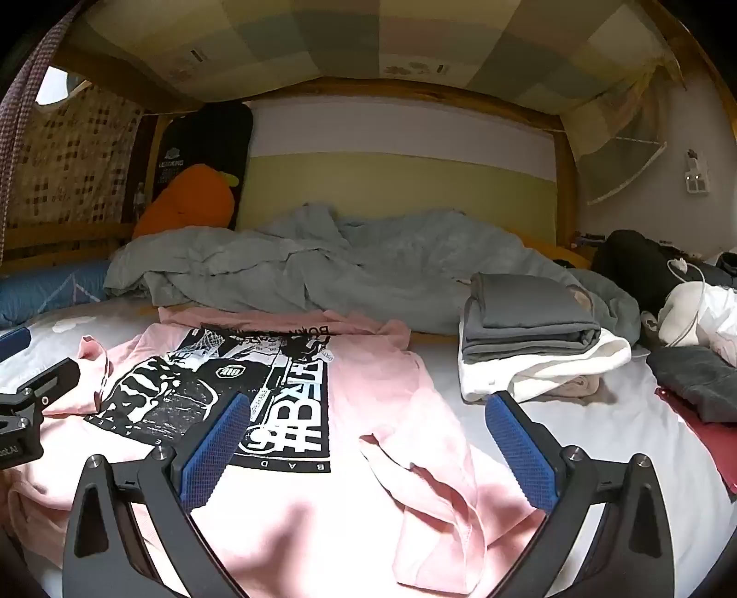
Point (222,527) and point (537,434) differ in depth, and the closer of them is point (537,434).
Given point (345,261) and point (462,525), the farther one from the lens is point (345,261).
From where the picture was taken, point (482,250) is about 709 millimetres away.
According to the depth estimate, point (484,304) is 316 millimetres from the camera.
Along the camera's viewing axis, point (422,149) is 1002 millimetres out.
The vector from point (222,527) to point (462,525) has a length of 130 millimetres.
